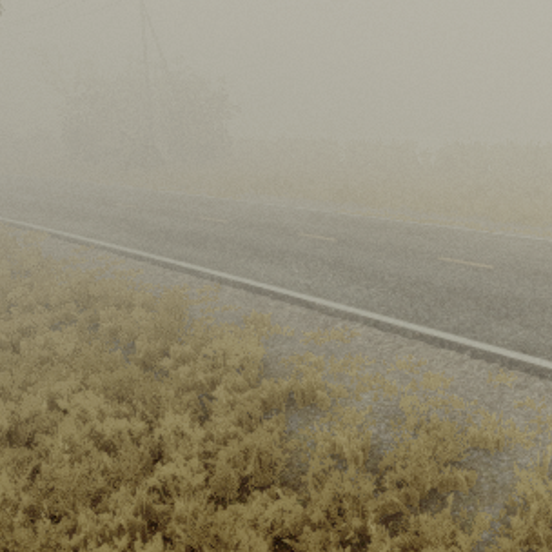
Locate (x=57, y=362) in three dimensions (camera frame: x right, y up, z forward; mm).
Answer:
(-3533, -1438, 10554)

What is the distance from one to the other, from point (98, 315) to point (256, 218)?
29.2ft

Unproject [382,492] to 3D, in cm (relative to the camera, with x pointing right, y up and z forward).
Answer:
(116, -232, 612)

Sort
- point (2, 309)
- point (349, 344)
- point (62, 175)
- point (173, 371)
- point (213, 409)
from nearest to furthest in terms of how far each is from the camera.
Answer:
point (213, 409), point (173, 371), point (349, 344), point (2, 309), point (62, 175)

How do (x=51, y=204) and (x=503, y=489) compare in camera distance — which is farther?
(x=51, y=204)

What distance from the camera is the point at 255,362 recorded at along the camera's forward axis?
347 inches

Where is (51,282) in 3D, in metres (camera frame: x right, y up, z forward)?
(-4.87, -0.14, 14.20)

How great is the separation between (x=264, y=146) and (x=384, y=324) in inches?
1373

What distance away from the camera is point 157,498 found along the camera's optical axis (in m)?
6.42

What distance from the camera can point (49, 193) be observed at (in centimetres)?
2996

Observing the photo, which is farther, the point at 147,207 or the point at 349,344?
the point at 147,207

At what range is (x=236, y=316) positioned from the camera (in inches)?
462

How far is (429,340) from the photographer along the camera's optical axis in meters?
9.46

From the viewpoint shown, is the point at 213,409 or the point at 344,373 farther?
the point at 344,373

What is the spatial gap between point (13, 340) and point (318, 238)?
26.3 ft

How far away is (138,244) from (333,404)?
11.4m

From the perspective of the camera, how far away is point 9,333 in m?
11.9

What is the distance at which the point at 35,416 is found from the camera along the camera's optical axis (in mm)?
8713

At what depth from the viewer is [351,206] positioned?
23.0m

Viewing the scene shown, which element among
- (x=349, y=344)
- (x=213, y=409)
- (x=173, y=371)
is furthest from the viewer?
(x=349, y=344)

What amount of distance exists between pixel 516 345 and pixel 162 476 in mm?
5522
